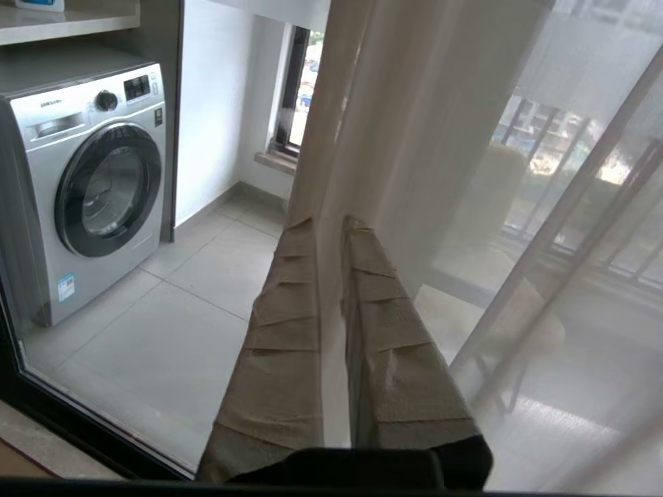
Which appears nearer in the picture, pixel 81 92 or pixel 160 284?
pixel 81 92

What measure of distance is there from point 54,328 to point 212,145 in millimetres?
995

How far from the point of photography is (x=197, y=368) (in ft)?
4.884

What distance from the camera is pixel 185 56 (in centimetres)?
156.7

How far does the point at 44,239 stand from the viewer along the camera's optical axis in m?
1.228

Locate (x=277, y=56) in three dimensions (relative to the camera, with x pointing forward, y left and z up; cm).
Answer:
(201.3, 24.2, 86.4)

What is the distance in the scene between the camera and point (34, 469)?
1.077 m

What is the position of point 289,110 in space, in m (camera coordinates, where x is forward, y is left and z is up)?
(2.241, 0.214, 0.685)

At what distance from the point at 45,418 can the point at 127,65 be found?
3.542ft

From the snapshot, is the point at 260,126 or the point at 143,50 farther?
the point at 260,126

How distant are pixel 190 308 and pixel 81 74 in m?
0.886

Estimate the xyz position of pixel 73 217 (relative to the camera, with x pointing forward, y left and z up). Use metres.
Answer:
(1.287, 0.778, 0.093)

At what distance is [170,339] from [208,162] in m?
0.850

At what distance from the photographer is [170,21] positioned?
1.434 meters

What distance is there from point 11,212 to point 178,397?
2.406ft

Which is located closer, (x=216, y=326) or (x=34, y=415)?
(x=34, y=415)

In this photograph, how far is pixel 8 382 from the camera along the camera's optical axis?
1215 millimetres

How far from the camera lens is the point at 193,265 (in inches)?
73.68

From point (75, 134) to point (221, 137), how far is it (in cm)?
87.1

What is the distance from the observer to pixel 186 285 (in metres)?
1.771

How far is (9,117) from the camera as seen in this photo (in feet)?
3.360
